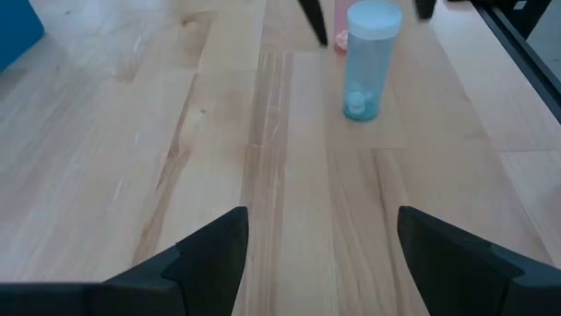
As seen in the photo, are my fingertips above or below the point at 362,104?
below
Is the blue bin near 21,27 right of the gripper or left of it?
left
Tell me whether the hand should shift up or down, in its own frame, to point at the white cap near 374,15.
up
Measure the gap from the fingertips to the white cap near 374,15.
9.9 cm
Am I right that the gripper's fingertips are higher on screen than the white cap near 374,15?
no
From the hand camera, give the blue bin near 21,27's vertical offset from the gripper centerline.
up by 8.2 cm
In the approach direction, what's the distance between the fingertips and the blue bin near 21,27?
17.8 cm
